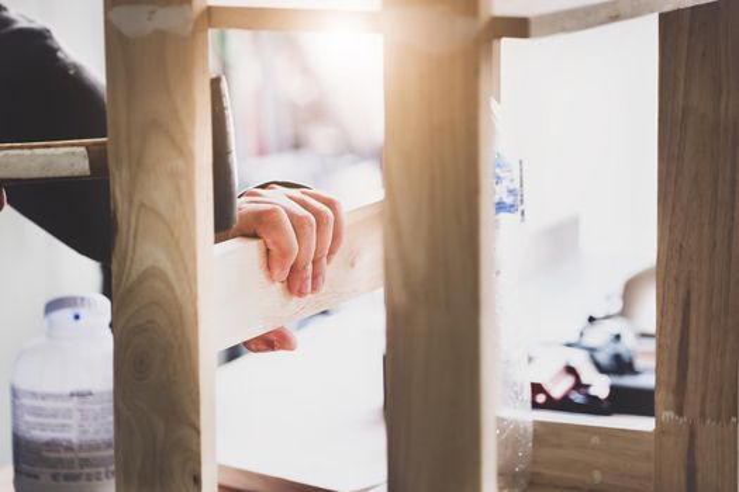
Operator: Give me the longest visible dimension of the white bottle cap. Give it in centimeters.
Robot: 5 cm
Operator: How far from the camera would you say the white bottle cap is (centimeters)?
Robot: 121 cm
